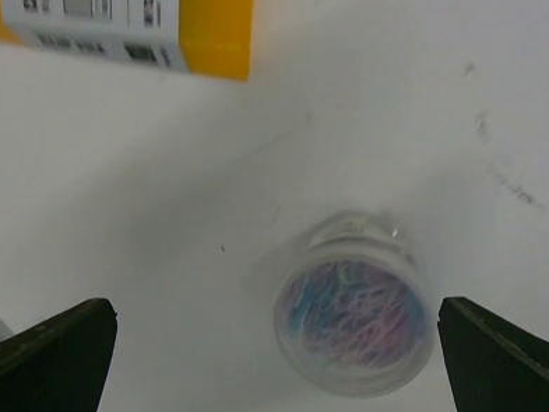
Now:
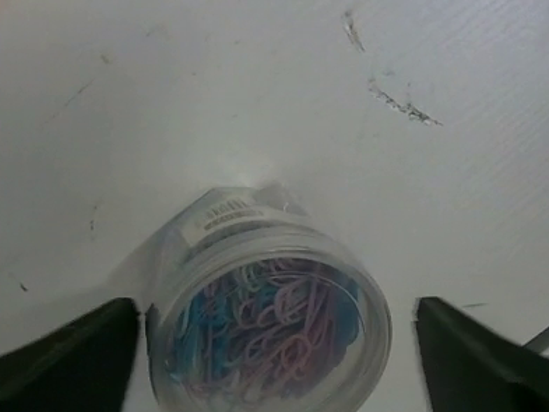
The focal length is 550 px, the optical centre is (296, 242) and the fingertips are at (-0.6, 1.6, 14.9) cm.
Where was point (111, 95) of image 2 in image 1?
[305, 139]
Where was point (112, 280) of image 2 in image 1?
[273, 254]
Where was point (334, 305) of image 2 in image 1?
[407, 311]
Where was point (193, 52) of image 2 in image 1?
[364, 121]
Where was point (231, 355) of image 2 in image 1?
[329, 325]
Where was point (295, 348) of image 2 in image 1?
[373, 330]
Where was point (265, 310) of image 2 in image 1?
[356, 301]
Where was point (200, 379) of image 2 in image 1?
[307, 337]
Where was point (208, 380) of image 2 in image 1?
[313, 339]
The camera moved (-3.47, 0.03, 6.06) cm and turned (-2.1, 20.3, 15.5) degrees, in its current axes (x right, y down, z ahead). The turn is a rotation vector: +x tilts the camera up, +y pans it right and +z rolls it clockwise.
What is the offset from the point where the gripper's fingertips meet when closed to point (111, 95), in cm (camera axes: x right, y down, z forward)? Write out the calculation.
In image 1: (305, 139)
Lens distortion: small
With the camera's turn undone = (305, 139) rotated by (2.1, -20.3, -15.5) degrees = (70, 139)
Disparity in y = 139 − 95 = 44 px
Pixels from centre = 139 − 242 = -103 px
Depth = (focal length × move down − pixels from centre × move ahead) ÷ disparity = (550 × 0.03 − (-103) × 6.06) ÷ 44 = (16.5 − (-624.18)) ÷ 44 = 640.68 ÷ 44 = 14.6 cm
Right of the camera = (x − centre x) × depth ÷ focal length = (111 − 296) × 14.6 ÷ 550 = -4.9 cm
Down from the camera = (y − centre y) × depth ÷ focal length = (95 − 242) × 14.6 ÷ 550 = -3.9 cm
From the fingertips = (right, down, depth) − fingertips = (-4.9, -3.9, 14.6) − (-0.6, 1.6, 14.9) = (-4.3, -5.5, -0.3) cm
Between the fingers? no
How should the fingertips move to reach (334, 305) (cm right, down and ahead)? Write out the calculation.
In image 1: (407, 311)
Lens distortion: small
With the camera's turn undone = (407, 311) rotated by (2.1, -20.3, -15.5) degrees = (224, 284)
Disparity in x = 224 − 334 = -110 px
Pixels from centre = 224 − 296 = -72 px
Depth = (focal length × move right − pixels from centre × move ahead) ÷ disparity = (550 × (-3.47) − (-72) × 6.06) ÷ (-110) = (-1908.5 − (-436.32)) ÷ (-110) = -1472.18 ÷ (-110) = 13.4 cm
Right of the camera = (x − centre x) × depth ÷ focal length = (334 − 296) × 13.4 ÷ 550 = 0.9 cm
Down from the camera = (y − centre y) × depth ÷ focal length = (305 − 242) × 13.4 ÷ 550 = 1.5 cm
From the fingertips = (right, down, depth) − fingertips = (0.9, 1.5, 13.4) − (-0.6, 1.6, 14.9) = (1.5, -0.1, -1.5) cm
Between the fingers? maybe
